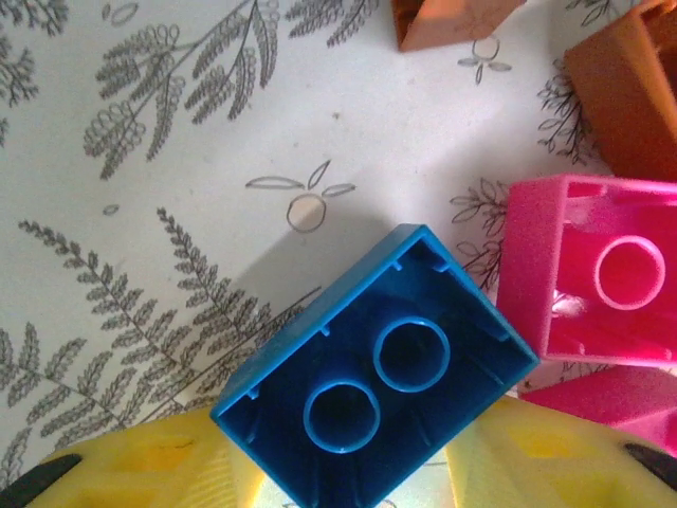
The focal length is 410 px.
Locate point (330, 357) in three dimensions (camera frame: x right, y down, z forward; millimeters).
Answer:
(-2, 21, 84)

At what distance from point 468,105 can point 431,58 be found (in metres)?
0.01

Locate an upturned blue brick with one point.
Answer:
(369, 370)

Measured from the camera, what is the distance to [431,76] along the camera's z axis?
87 mm

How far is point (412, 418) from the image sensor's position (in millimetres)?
82

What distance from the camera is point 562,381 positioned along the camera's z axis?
0.318ft

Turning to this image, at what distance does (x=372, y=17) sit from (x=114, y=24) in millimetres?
53

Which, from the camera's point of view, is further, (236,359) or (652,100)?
(236,359)

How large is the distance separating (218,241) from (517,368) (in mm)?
63

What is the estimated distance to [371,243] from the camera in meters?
0.09

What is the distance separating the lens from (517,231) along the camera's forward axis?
8.3 cm

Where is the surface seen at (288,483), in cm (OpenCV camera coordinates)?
(-0.9, 3.9, 7.0)

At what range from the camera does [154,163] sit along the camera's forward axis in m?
0.09

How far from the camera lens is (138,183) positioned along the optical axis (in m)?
0.09

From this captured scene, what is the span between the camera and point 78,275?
8.6cm

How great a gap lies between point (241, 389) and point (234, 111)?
0.06 m
